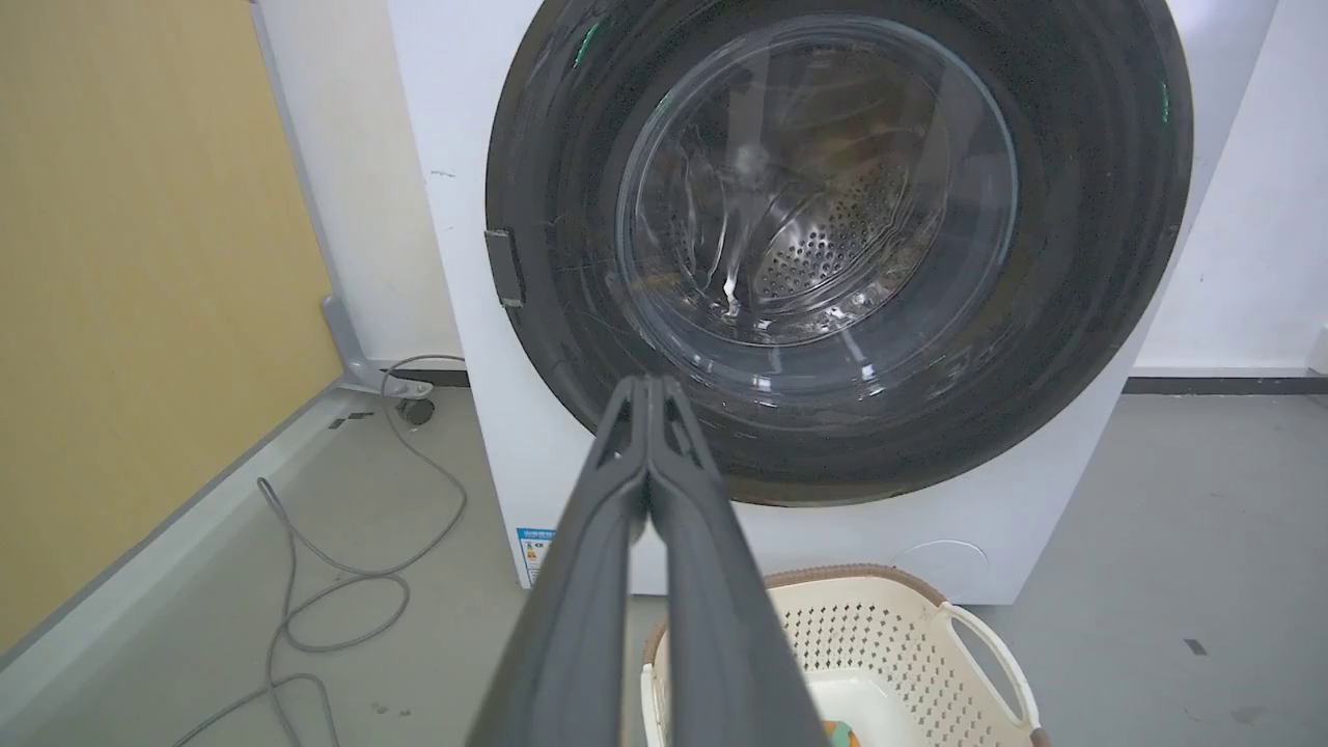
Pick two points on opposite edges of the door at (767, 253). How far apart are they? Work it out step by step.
Actual size ≈ 48.9 cm
Edges: (490, 253), (1170, 253)
Apparent size = 1170 - 490 = 680 px
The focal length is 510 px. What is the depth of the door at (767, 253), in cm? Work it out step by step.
Depth = focal length * actual size / apparent size = 510 * 48.9 / 680 = 36.7 cm
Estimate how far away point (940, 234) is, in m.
0.437
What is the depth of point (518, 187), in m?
0.374
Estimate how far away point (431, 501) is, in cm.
84.1
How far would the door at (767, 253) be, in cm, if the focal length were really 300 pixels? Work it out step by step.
Depth = focal length * actual size / apparent size = 300 * 48.9 / 680 = 21.6 cm
